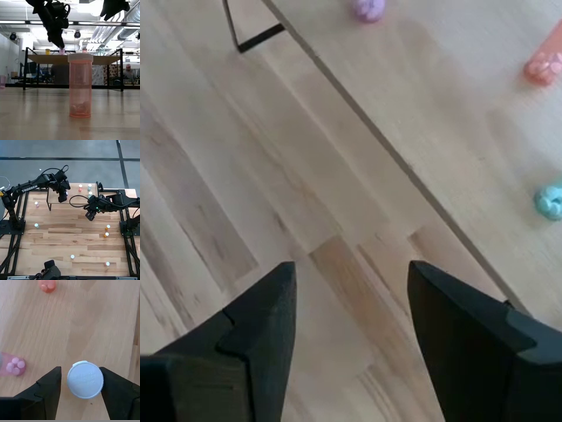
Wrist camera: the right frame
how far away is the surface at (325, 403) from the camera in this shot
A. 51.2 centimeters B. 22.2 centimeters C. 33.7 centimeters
C
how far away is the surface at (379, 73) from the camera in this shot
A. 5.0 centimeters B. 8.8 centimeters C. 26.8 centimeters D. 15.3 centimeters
C
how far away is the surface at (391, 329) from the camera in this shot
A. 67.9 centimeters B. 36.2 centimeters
B
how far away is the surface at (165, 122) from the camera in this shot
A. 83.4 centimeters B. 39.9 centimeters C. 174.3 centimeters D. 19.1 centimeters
B
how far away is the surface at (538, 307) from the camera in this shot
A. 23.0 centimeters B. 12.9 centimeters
A
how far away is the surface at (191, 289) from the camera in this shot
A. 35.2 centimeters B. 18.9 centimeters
A
